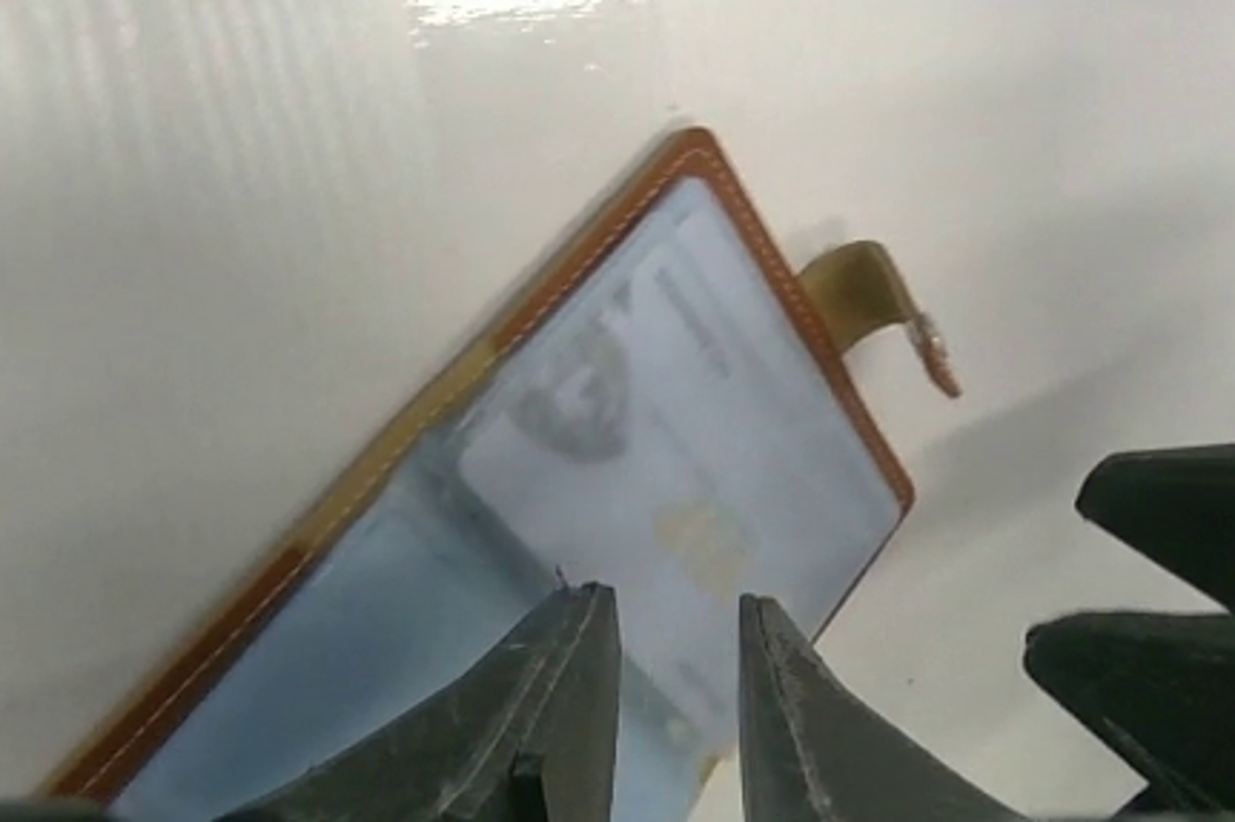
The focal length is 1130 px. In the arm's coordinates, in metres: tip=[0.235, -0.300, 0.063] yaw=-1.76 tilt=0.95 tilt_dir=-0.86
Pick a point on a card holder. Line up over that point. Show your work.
Card holder: at (657, 431)
Going straight down, the gripper lands at: (488, 537)
Gap right in the image ~ 0.036 m
Gap up in the image ~ 0.015 m
Image right, in the arm's axes = (cos(yaw), sin(yaw)) = (cos(-1.76), sin(-1.76)) = (-0.188, -0.982)
Image up, in the arm's axes = (-sin(yaw), cos(yaw)) = (0.982, -0.188)
Move = gap right * image right + gap up * image up = 0.036 * (-0.188, -0.982) + 0.015 * (0.982, -0.188) = (0.008, -0.038) m
Goal = tip + move = (0.235, -0.300) + (0.008, -0.038) = (0.243, -0.338) m
Length of the move = sqrt(0.008**2 + (-0.038)**2) = 0.039 m
Lined up before moving (within 0.02 m)? 0.039 >= 0.02, so no
